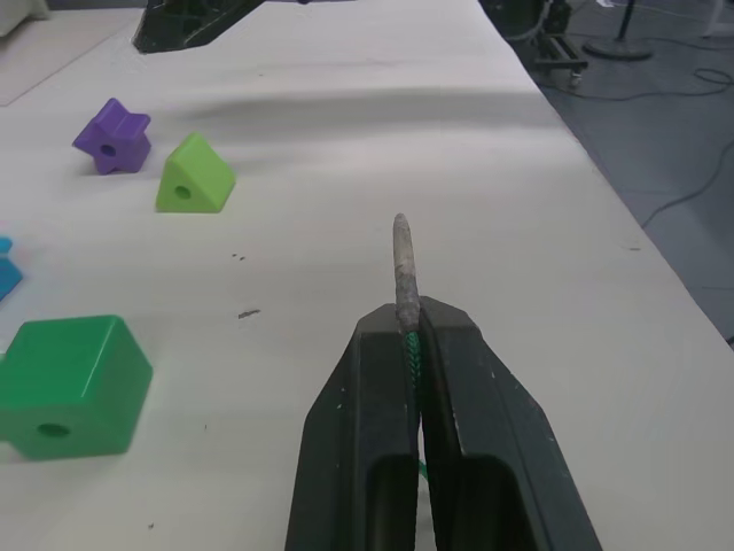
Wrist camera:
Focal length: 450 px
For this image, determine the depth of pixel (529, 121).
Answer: 0.282 meters.
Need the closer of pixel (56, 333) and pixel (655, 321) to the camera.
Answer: Pixel (56, 333).
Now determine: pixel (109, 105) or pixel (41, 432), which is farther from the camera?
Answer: Pixel (109, 105).
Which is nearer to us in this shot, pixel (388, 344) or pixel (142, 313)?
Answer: Pixel (388, 344).
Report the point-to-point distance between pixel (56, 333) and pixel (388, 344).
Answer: 0.105 meters.
